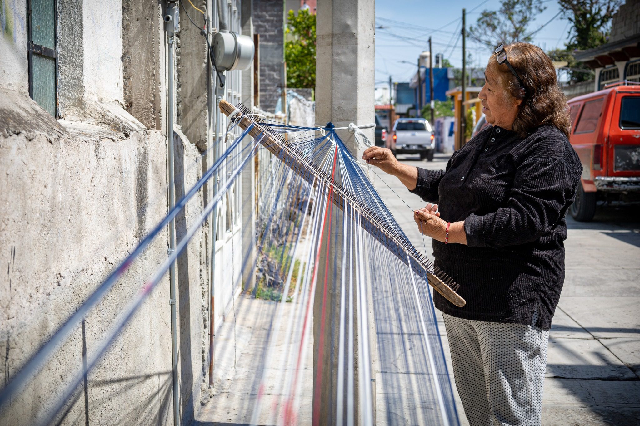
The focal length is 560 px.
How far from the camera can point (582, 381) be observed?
136 inches

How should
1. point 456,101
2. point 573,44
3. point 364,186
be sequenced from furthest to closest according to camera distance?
point 456,101
point 573,44
point 364,186

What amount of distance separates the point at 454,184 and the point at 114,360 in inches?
52.5

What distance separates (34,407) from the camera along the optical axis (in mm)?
1334

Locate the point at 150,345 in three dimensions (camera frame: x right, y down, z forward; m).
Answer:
(-0.68, 0.53, 2.24)

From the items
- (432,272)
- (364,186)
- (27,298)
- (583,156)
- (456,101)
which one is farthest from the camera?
(456,101)

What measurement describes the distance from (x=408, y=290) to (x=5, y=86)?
1.58 m

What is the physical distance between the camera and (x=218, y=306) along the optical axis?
387cm

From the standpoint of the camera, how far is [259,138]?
217 cm

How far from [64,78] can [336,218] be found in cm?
116

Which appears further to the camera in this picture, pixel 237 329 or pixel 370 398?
pixel 237 329

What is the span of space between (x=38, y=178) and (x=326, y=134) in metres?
1.35

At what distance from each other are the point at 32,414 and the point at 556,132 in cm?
174

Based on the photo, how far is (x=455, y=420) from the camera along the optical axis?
6.88 ft

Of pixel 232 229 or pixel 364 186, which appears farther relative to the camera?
pixel 232 229

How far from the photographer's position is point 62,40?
203cm

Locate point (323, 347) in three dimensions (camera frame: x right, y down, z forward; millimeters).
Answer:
(16, 607, 2521)

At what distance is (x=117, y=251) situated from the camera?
195 centimetres

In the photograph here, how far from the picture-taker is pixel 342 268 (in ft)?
7.34

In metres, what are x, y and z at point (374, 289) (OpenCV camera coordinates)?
(0.24, 0.33, 2.44)

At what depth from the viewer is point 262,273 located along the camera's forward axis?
329 centimetres

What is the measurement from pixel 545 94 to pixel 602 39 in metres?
20.6
